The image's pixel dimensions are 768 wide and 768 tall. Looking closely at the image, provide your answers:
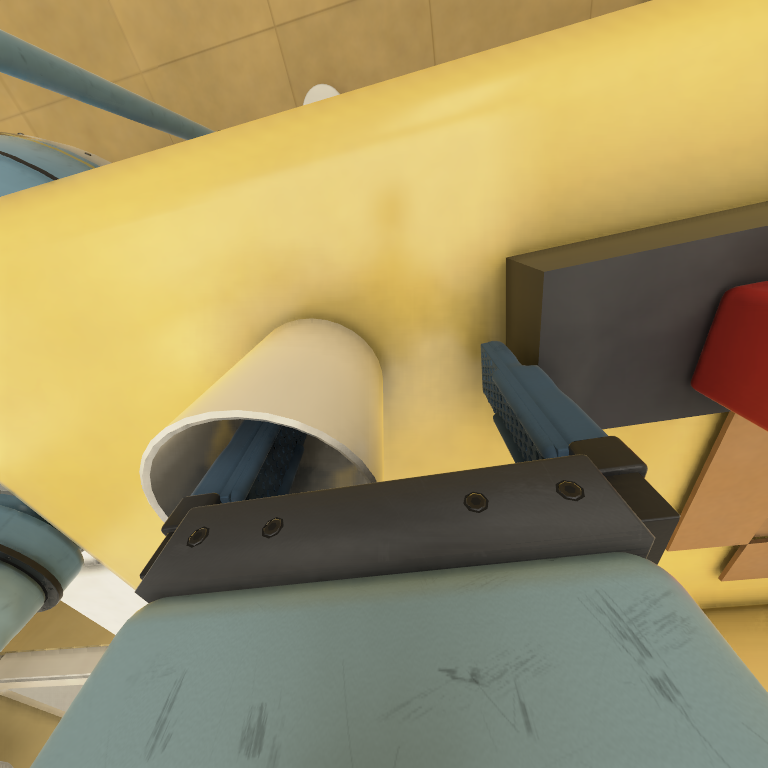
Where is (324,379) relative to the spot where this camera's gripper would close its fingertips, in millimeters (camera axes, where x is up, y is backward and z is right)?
(2, 50, -24)

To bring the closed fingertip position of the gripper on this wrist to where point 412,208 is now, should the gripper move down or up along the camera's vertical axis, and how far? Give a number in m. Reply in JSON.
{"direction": "up", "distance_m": 0.078}

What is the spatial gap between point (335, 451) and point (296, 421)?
0.094 metres

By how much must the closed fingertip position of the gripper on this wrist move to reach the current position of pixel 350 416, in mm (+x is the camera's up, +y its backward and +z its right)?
(-11, 57, -14)

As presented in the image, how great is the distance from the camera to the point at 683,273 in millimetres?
104

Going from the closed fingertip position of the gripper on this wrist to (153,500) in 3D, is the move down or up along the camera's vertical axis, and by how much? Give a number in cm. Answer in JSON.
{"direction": "down", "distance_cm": 3.9}

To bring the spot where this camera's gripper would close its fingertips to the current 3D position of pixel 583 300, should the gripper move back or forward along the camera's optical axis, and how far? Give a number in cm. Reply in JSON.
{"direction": "back", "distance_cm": 4.5}

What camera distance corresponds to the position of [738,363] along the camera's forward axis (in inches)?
4.07

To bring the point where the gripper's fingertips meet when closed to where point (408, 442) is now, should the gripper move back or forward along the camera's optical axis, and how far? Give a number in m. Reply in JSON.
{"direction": "forward", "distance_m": 0.045}

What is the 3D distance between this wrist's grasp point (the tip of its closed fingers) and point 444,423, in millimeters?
57

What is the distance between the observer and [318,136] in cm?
12.0

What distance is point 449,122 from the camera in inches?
4.54

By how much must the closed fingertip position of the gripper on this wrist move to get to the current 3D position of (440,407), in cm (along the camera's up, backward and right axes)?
(-1.5, -3.0, 3.3)

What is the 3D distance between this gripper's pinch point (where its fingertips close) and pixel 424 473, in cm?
9.3

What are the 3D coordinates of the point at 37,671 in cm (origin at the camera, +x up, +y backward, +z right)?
(-140.2, -141.1, -168.9)

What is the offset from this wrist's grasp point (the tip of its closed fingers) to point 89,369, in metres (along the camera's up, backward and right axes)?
(0.009, -0.020, -0.180)

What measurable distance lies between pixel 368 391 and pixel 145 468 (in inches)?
3.07

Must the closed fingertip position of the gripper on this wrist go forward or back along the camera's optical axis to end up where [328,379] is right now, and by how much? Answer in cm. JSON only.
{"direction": "back", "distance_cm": 4.9}

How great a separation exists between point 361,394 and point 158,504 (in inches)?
3.11

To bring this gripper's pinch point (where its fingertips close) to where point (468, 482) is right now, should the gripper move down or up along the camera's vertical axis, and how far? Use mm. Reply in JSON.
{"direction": "down", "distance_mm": 21}
